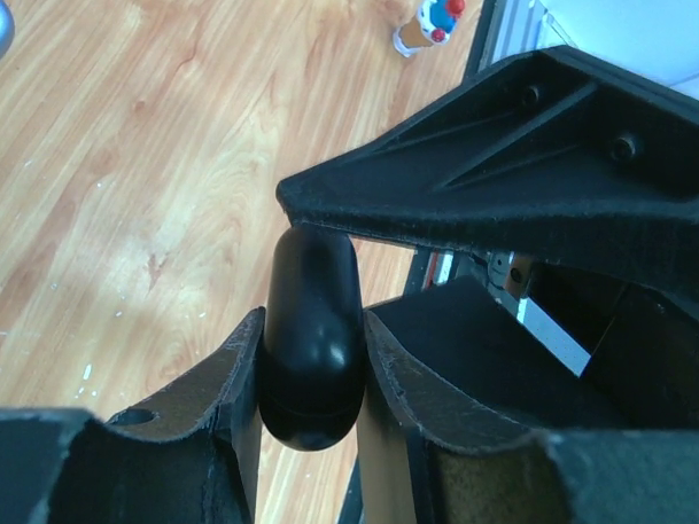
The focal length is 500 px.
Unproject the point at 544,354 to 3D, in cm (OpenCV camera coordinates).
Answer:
(6.2, 3.0, 16.3)

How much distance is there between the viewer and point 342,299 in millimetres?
114

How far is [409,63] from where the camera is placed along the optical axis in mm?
502

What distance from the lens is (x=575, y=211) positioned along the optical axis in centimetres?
10.0

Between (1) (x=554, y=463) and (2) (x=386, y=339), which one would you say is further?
(2) (x=386, y=339)

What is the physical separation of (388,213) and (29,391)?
254 millimetres

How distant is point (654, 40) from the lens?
2.275 ft

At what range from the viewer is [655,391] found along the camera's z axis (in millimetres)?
138

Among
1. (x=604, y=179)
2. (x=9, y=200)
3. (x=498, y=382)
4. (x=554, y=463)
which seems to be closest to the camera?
(x=554, y=463)

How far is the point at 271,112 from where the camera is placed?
0.391 metres

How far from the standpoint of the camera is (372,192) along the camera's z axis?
0.118m

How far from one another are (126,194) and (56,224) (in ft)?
0.152

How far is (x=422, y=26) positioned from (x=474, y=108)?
1.198 feet

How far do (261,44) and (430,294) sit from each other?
0.990 feet

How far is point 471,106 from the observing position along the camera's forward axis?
0.438 ft

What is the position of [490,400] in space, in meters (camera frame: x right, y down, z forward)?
(0.041, 0.041, 0.148)

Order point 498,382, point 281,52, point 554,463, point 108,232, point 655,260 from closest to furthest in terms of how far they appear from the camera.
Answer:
point 554,463
point 655,260
point 498,382
point 108,232
point 281,52

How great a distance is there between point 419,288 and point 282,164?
0.173 m

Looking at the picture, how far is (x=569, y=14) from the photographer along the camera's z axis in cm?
69.4

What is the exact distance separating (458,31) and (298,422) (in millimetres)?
561

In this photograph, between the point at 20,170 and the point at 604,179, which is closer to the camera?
the point at 604,179

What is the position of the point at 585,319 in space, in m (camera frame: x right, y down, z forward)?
(0.073, 0.018, 0.158)

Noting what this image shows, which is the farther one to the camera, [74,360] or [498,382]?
[74,360]
